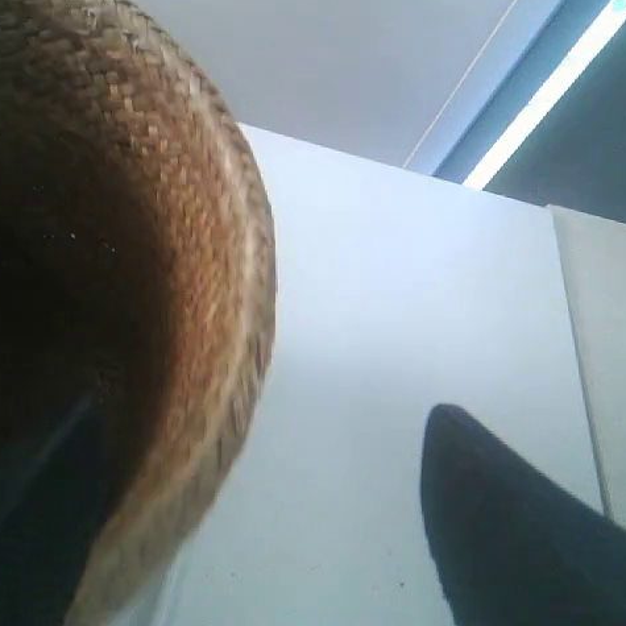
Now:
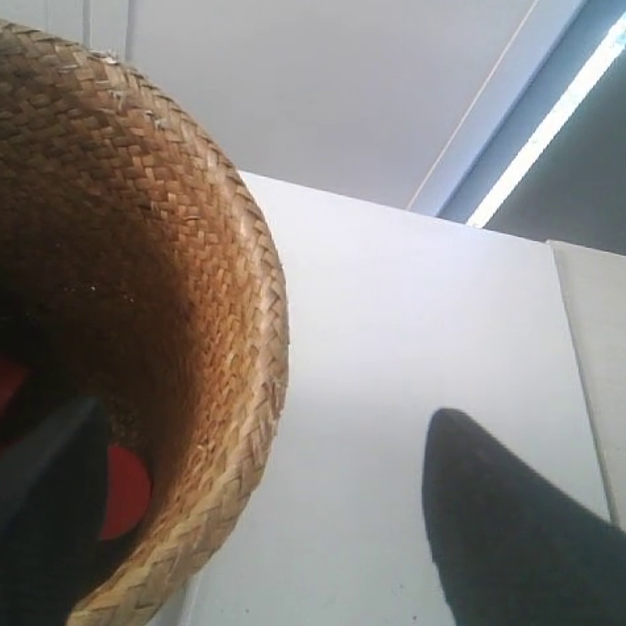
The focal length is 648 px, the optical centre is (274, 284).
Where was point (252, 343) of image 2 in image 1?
[236, 292]
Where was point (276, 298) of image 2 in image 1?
[262, 241]
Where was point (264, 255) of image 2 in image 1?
[250, 192]
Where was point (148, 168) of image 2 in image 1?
[126, 97]
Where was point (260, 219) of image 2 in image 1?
[246, 152]
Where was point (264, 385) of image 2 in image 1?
[248, 341]
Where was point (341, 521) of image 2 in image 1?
[326, 487]
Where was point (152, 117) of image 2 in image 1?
[129, 38]
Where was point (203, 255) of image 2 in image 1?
[186, 196]
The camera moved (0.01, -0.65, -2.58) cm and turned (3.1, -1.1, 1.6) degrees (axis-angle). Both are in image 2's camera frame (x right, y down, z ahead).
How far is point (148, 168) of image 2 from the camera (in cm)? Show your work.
Match in image 1: (126, 97)
Lens distortion: small
With the camera's turn undone = (126, 97) rotated by (-3.1, 1.1, -1.6) degrees = (136, 139)
Shift in y = 139 − 168 = -29 px
Pixels from centre = 139 − 284 = -145 px
Depth = (focal length × move down − pixels from centre × move ahead) / shift = (648 × (-0.65) − (-145) × (-2.58)) / (-29) = (-421.2 − 374.1) / (-29) = -795.3 / (-29) = 27.4 cm
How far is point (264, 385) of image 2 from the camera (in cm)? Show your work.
Match in image 1: (248, 341)
Lens distortion: small
With the camera's turn undone = (248, 341) rotated by (-3.1, 1.1, -1.6) degrees = (262, 377)
Shift in y = 377 − 385 = -8 px, too small to triangulate
Estimated depth ≈ 20.8 cm
